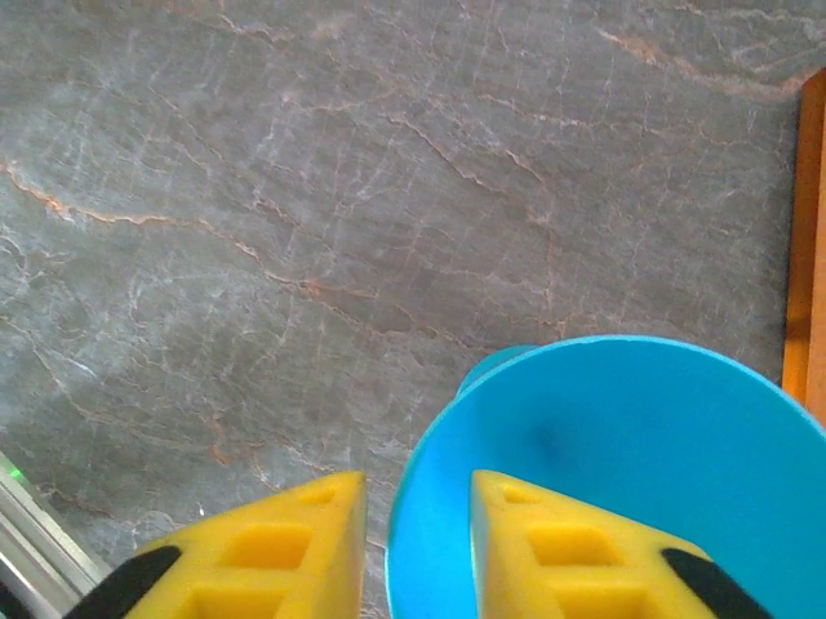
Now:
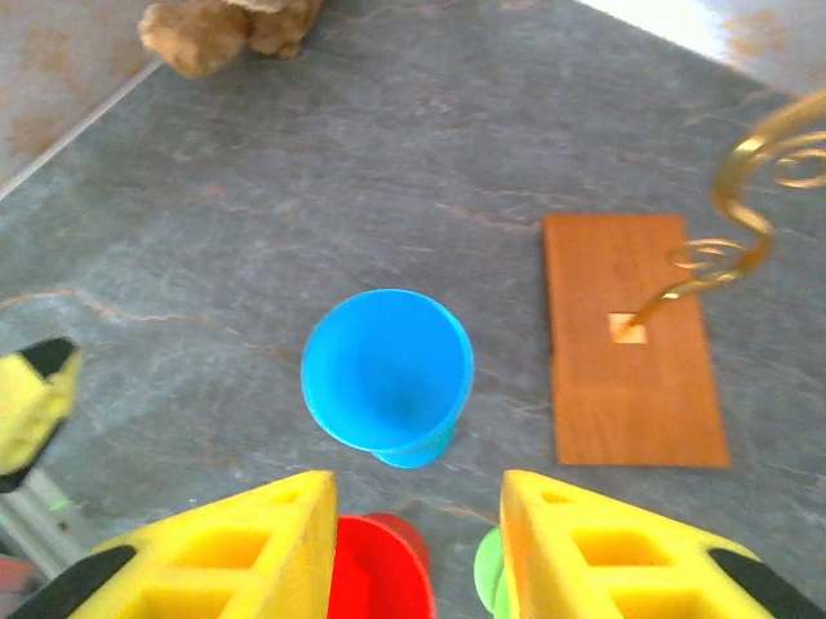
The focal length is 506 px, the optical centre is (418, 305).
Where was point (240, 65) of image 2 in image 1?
out of view
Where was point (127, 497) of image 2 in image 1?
[109, 489]
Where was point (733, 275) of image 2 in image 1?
out of view
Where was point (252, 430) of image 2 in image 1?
[282, 412]
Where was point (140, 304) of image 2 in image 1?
[104, 195]
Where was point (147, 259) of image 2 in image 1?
[110, 117]
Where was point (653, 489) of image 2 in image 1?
out of view
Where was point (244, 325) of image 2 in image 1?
[266, 241]
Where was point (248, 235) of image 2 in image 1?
[269, 79]
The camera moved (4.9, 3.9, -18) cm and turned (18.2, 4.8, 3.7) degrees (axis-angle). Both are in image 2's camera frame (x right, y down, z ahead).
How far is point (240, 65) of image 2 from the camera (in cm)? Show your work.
Match in image 1: out of view, so can't triangulate
Depth ≈ 55.4 cm
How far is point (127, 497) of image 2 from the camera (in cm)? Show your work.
Match in image 1: (109, 489)
Lens distortion: small
Corrected for the turn = (109, 489) rotated by (-18.2, -4.8, -3.7) degrees = (-6, 754)
Parallax in y = 754 - 497 = 257 px
Pixels from centre = 754 - 305 = 449 px
Depth = (focal length * move down - pixels from centre * move ahead) / parallax = (506 * 3.9 - 449 * (-18)) / 257 = (1973.4 - (-8082)) / 257 = 10055.4 / 257 = 39.1 cm
